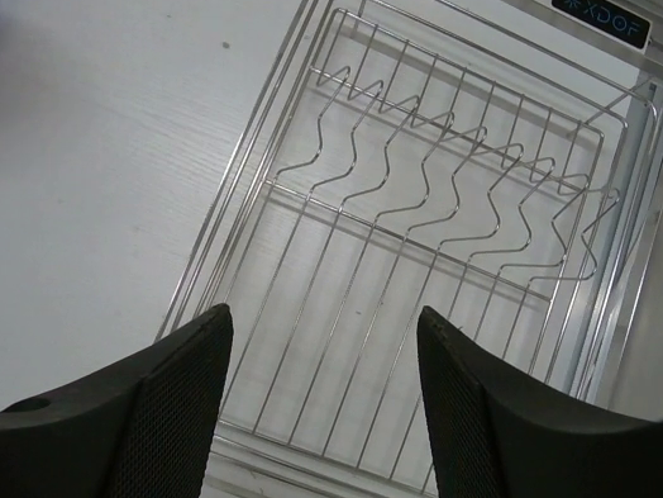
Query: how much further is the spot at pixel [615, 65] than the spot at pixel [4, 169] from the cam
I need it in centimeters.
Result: 8.1
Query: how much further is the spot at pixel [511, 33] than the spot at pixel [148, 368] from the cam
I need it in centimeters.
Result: 37.0
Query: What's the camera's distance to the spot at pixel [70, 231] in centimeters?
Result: 41.5
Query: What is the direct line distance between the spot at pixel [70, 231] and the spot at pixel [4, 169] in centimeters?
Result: 7.4
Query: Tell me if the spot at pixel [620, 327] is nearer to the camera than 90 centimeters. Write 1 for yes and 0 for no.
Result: 1
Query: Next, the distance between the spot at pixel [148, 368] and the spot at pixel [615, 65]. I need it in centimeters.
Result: 55.6
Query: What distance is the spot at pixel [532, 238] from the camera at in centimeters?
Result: 46.2
